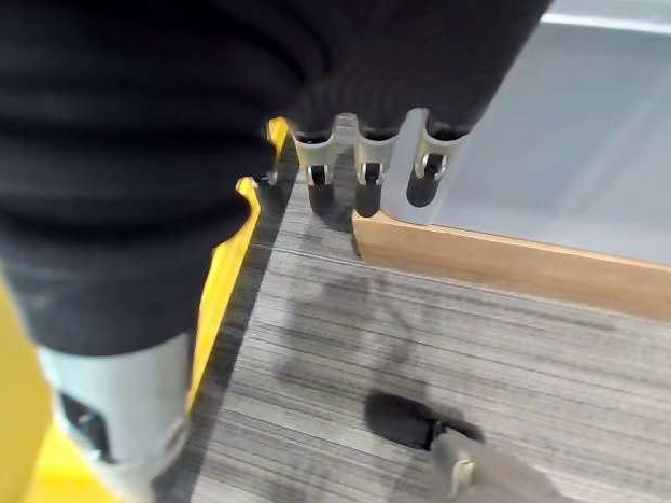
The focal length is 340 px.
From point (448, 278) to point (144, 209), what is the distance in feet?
1.92

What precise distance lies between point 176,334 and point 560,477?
2.056ft

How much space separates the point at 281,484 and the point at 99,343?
0.59 m

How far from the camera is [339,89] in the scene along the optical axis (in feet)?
0.26

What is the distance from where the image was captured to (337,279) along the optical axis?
0.61 meters

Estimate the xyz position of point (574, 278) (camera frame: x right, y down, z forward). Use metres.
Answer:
(0.327, 0.038, 0.480)

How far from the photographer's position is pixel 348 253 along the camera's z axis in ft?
2.06

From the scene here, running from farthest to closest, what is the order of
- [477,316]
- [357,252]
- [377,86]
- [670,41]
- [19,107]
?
1. [357,252]
2. [477,316]
3. [670,41]
4. [377,86]
5. [19,107]

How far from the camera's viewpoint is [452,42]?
68mm

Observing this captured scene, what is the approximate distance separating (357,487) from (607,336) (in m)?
0.45

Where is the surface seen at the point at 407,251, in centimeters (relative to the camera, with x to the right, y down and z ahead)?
(10.9, 0.0, 52.2)

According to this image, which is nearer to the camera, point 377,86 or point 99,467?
point 377,86

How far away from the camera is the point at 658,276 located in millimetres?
415

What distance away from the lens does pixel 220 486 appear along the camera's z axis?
21.09 inches

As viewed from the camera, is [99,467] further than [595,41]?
No

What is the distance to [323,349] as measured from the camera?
580 mm

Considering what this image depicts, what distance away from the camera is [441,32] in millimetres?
65

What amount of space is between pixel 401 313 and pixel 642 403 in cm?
36.3

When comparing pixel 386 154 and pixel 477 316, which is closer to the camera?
pixel 386 154

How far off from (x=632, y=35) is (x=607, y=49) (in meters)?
0.01

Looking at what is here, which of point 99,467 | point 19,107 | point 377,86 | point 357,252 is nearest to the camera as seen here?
point 19,107

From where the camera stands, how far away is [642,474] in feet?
1.55

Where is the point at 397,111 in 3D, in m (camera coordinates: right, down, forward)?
(0.017, -0.037, 0.094)
